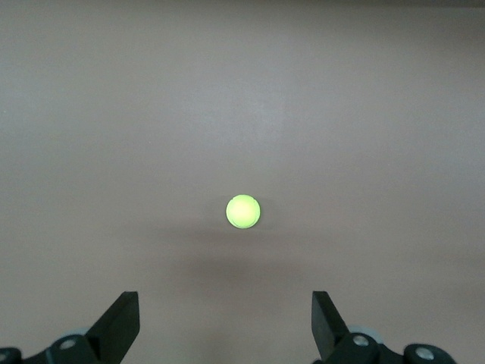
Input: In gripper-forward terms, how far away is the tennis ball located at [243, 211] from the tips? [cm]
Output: 39.3 cm.
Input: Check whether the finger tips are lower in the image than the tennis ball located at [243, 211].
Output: Yes.
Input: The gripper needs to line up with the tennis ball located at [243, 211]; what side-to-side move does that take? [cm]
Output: Right 0.7 cm.
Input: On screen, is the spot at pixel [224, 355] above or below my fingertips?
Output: Below.
